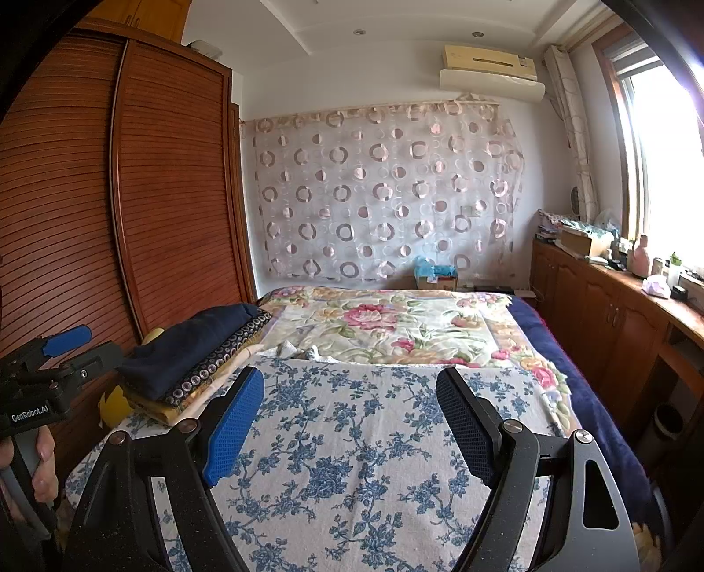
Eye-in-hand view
Please report the distance between the lens and the sheet seen at x=352, y=440. Reply in plain English. Not visible? Then just say 'N/A'.

The camera is 333 millimeters from the sheet seen at x=352, y=440.

How far does pixel x=197, y=236 lie from the point of view of this shot? Reply in plain English.

I'd estimate 1046 millimeters.

I'd like the distance from the camera to pixel x=177, y=199. Reply in plain English.

901 millimeters or so.

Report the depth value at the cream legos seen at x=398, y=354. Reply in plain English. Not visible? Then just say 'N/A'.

N/A

